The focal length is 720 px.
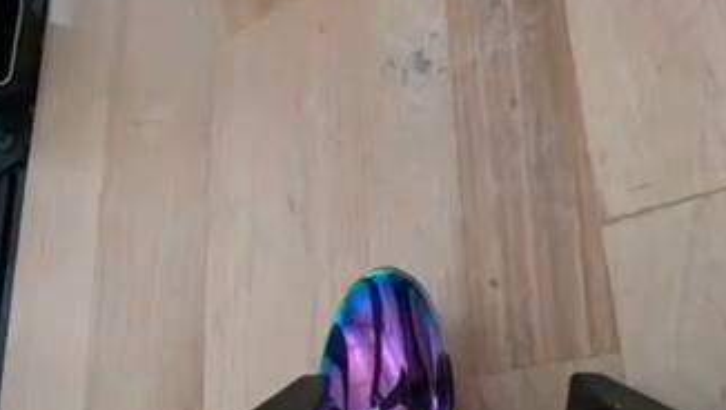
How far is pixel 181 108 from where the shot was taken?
0.582ft

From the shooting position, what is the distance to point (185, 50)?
183 millimetres

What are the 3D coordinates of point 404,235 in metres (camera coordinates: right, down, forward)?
(0.007, 0.006, 0.127)

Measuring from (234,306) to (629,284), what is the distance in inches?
3.17

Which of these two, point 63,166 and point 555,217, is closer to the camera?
point 555,217

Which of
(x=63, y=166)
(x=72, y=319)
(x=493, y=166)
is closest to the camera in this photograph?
(x=493, y=166)

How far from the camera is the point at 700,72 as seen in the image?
0.103 m

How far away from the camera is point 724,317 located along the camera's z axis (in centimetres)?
9.1

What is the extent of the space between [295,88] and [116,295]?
0.068m

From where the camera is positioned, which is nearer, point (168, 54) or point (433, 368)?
point (433, 368)

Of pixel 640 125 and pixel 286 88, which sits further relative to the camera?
pixel 286 88

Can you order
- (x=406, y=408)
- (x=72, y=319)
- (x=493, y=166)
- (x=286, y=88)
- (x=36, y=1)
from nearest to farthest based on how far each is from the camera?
1. (x=406, y=408)
2. (x=493, y=166)
3. (x=286, y=88)
4. (x=72, y=319)
5. (x=36, y=1)

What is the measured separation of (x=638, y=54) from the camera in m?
0.110

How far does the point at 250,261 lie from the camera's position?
0.487 ft

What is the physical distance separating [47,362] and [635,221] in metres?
0.152

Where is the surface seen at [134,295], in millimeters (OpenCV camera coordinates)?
(-54, 22, 170)

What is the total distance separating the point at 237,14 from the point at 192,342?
0.077 meters

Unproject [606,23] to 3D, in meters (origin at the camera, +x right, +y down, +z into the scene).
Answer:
(0.038, -0.028, 0.114)

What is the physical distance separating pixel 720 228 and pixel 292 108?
89 mm

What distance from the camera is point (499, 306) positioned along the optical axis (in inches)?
4.38

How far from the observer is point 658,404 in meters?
0.088

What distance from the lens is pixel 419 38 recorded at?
0.137m

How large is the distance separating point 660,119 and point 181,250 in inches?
4.15
